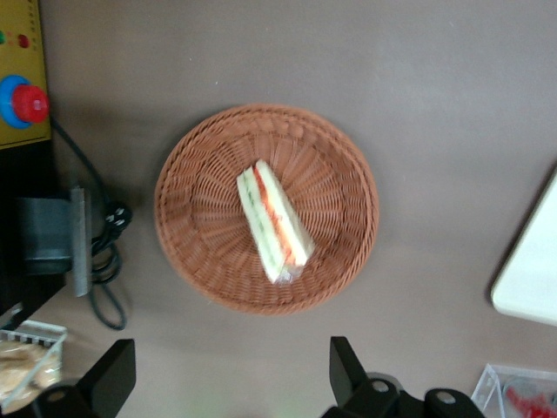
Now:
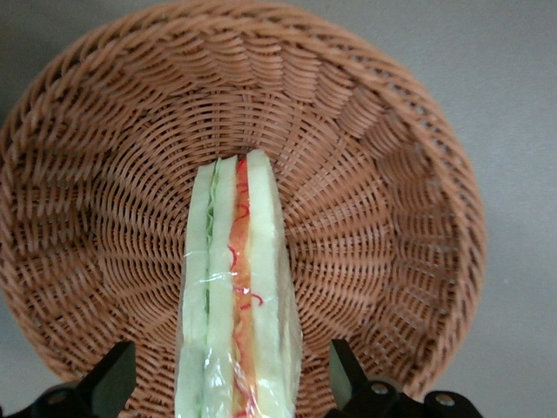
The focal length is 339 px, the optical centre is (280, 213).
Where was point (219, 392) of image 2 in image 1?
[277, 251]
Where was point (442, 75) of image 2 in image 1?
[329, 95]
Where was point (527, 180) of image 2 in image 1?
[390, 126]
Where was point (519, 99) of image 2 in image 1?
[368, 93]
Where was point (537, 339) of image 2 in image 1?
[433, 201]
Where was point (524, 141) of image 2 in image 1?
[380, 110]
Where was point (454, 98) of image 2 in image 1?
[339, 103]
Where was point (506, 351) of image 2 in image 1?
[421, 214]
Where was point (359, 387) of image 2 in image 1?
on the gripper
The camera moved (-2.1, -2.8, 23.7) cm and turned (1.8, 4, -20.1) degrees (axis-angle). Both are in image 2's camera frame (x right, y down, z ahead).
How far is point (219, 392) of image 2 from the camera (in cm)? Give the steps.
Match in image 1: (277, 251)
Lens distortion: small
With the camera's turn undone = (277, 251) rotated by (-1.8, -4, 20.1) degrees = (239, 254)
Shift in y = 254 − 392 = -138 px
Pixels from centre = 254 − 213 = 41 px
Depth = (focal length × move down − pixels from centre × move ahead) / shift = (339 × (-2.8) − 41 × 23.7) / (-138) = (-949.2 − 971.7) / (-138) = -1920.9 / (-138) = 13.9 cm
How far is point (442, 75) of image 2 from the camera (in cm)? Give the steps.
Match in image 1: (329, 95)
Lens distortion: small
With the camera's turn undone = (329, 95) rotated by (-1.8, -4, 20.1) degrees = (340, 127)
Shift in x = 340 − 442 = -102 px
Pixels from centre = 340 − 280 = 60 px
Depth = (focal length × move right − pixels from centre × move ahead) / shift = (339 × (-2.1) − 60 × 23.7) / (-102) = (-711.9 − 1422) / (-102) = -2133.9 / (-102) = 20.9 cm
